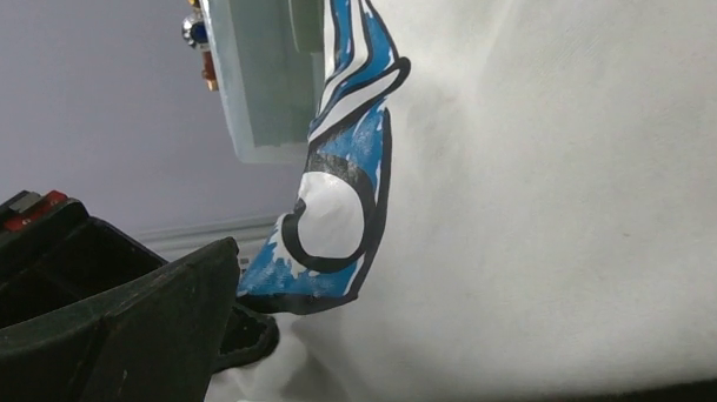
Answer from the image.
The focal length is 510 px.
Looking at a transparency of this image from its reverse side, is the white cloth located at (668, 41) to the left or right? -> Left.
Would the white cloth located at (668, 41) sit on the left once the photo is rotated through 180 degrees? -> Yes.
